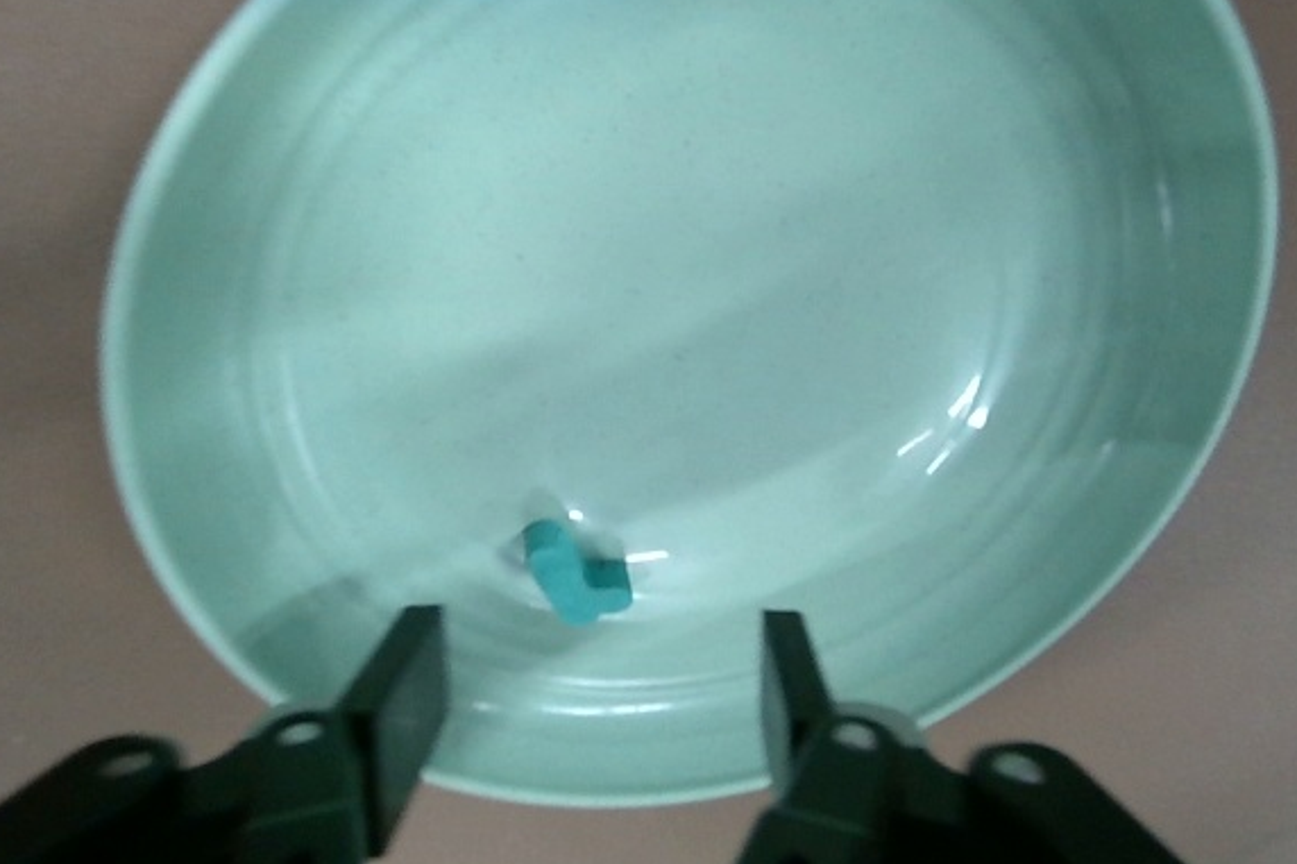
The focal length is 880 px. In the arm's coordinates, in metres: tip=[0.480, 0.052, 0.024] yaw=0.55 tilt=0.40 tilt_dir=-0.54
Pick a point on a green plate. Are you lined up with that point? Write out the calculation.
Green plate: pixel (683, 196)
Spot straight below the gripper: (593, 578)
Gap right in the picture ~ 0.019 m
Gap up in the picture ~ 0.081 m
Picture right, in the arm's axes = (cos(yaw), sin(yaw)) = (cos(0.55), sin(0.55)) = (0.853, 0.523)
Picture up, in the arm's axes = (-sin(yaw), cos(yaw)) = (-0.523, 0.853)
Move = gap right * picture right + gap up * picture up = 0.019 * (0.853, 0.523) + 0.081 * (-0.523, 0.853) = (-0.026, 0.079) m
New position = tip + move = (0.480, 0.052) + (-0.026, 0.079) = (0.454, 0.131) m
Distance to move = sqrt((-0.026)**2 + 0.079**2) = 0.083 m
Lined up (within 0.02 m)? 0.083 >= 0.02, so no
